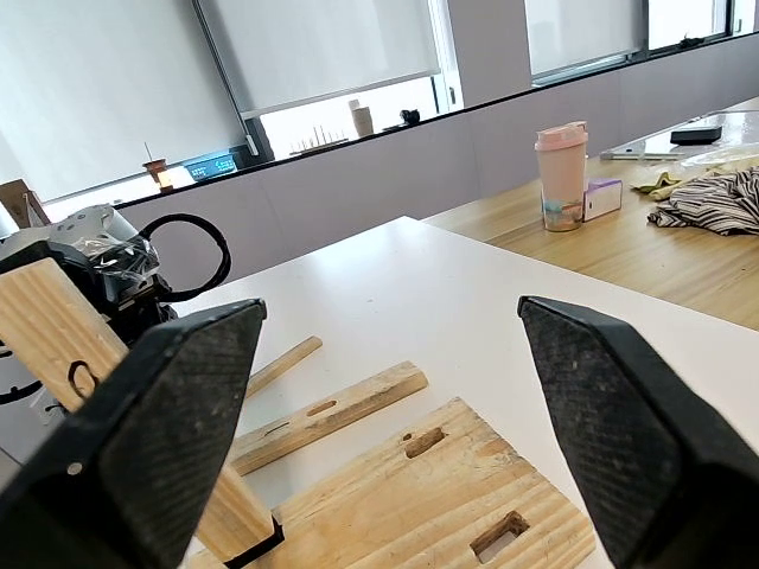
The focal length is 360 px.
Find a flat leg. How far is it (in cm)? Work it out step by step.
Position in the image: (326, 415)
Edges: (319, 402), (334, 432)
Apparent size = sqrt((334 - 319)^2 + (432 - 402)^2) = 34 px
Physical size ≈ 3.5 cm
Distance from the camera = focal length * physical size / apparent size = 360 * 3.5 / 34 = 37.1 cm
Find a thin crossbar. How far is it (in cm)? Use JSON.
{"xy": [286, 362], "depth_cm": 50.0}
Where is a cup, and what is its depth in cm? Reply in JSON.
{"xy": [560, 177], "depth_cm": 66.2}
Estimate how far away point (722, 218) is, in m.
0.52
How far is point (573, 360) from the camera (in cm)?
7.4
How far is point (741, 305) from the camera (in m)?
0.39
